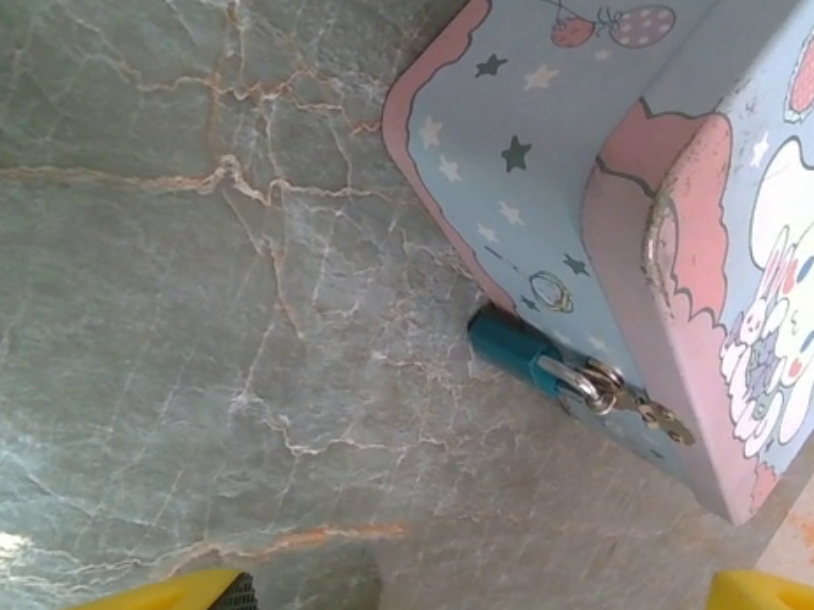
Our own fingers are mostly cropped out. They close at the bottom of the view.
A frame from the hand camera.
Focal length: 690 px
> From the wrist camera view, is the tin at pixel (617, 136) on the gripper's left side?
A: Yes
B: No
B
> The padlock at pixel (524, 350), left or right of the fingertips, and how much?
1.3 centimeters right.
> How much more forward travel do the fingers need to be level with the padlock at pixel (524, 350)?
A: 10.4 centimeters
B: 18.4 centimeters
A
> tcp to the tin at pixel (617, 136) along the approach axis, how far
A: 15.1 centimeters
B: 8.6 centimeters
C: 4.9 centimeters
C
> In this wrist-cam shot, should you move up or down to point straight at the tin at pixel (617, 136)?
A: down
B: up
B
